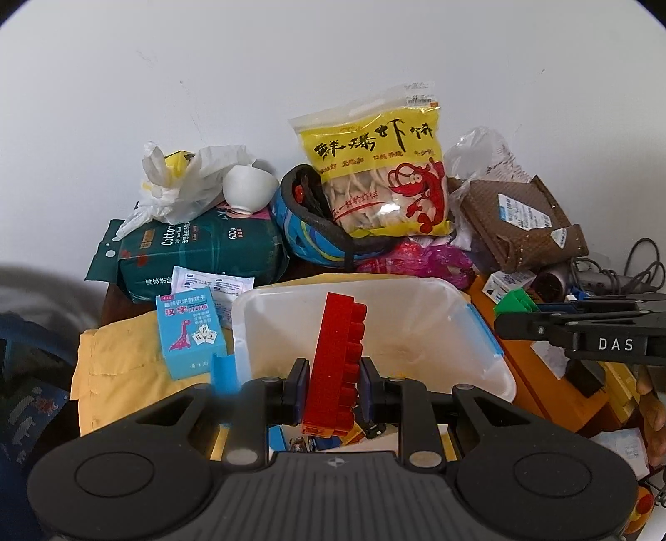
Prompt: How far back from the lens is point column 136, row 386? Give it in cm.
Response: 31.8 centimetres

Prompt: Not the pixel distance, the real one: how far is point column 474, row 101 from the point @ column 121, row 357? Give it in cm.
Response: 81.3 centimetres

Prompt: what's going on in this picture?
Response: a black gripper is holding a red toy brick over a clear-white plastic bin, with snack bags, packets and other household clutter piled up behind it.

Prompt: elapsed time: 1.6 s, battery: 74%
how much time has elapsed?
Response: 1.6 s

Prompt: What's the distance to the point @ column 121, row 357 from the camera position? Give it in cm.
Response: 32.9 centimetres

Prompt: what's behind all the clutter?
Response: a plain white wall

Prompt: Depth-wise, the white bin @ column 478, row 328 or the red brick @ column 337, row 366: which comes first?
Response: the red brick

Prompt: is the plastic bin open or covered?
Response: it's open, with no lid on it.

